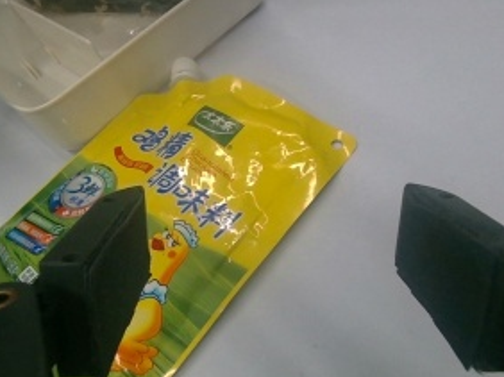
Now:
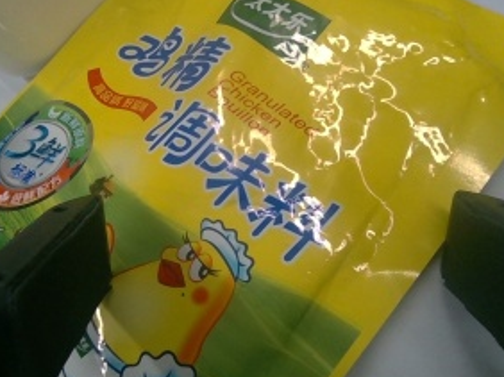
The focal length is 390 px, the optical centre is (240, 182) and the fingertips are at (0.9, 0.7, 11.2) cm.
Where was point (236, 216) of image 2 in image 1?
[191, 218]
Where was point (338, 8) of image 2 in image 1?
[248, 119]
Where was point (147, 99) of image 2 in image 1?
[148, 162]
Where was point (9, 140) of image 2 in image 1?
[68, 184]
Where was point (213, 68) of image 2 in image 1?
[183, 148]
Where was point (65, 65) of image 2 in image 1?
[100, 144]
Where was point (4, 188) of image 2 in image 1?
[66, 208]
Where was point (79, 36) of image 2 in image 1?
[108, 128]
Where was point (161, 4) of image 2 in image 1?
[157, 112]
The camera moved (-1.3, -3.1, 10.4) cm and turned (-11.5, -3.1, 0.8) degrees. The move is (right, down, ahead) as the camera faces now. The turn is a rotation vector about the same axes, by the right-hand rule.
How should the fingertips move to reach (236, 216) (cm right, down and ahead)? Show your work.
Match in image 1: (191, 218)
Lens distortion: small
With the camera's turn undone = (191, 218) rotated by (11.5, 3.1, -0.8) degrees = (212, 140)
Shift in y = 140 - 216 = -76 px
Pixels from centre = 140 - 182 = -42 px
Depth = (focal length * move down - pixels from centre * move ahead) / shift = (390 * (-3.1) - (-42) * 10.4) / (-76) = (-1209 - (-436.8)) / (-76) = -772.2 / (-76) = 10.2 cm
Right of the camera = (x - centre x) * depth / focal length = (236 - 240) * 10.2 / 390 = -0.1 cm
Down from the camera = (y - centre y) * depth / focal length = (216 - 182) * 10.2 / 390 = 0.9 cm
From the fingertips = (right, down, depth) - fingertips = (-0.1, 0.9, 10.2) - (0.9, 0.7, 11.2) = (-1.0, 0.2, -1.0) cm
Between the fingers? yes
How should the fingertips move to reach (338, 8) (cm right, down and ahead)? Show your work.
Match in image 1: (248, 119)
Lens distortion: small
With the camera's turn undone = (248, 119) rotated by (11.5, 3.1, -0.8) degrees = (269, 34)
Shift in x = 269 - 338 = -69 px
Pixels from centre = 269 - 240 = 29 px
Depth = (focal length * move right - pixels from centre * move ahead) / shift = (390 * (-1.3) - 29 * 10.4) / (-69) = (-507 - 301.6) / (-69) = -808.6 / (-69) = 11.7 cm
Right of the camera = (x - centre x) * depth / focal length = (338 - 240) * 11.7 / 390 = 2.9 cm
Down from the camera = (y - centre y) * depth / focal length = (8 - 182) * 11.7 / 390 = -5.2 cm
From the fingertips = (right, down, depth) - fingertips = (2.9, -5.2, 11.7) - (0.9, 0.7, 11.2) = (2.0, -5.9, 0.5) cm
Between the fingers? no
